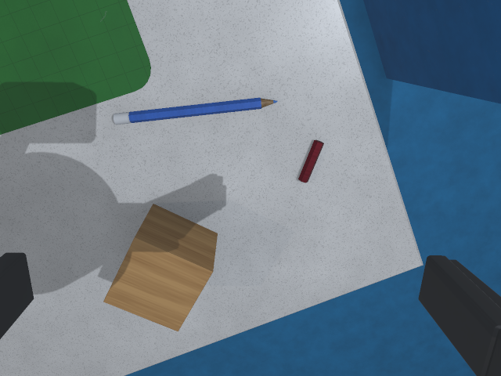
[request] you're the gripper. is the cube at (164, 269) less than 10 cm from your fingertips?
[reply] no
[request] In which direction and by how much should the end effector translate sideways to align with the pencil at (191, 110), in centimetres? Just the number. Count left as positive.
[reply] +3.0
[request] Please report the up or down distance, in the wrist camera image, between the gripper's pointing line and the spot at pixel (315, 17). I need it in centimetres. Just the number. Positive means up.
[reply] +8.2
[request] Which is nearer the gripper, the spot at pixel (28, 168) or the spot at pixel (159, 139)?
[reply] spot at pixel (159, 139)
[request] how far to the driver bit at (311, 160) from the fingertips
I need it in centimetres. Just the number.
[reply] 20.3
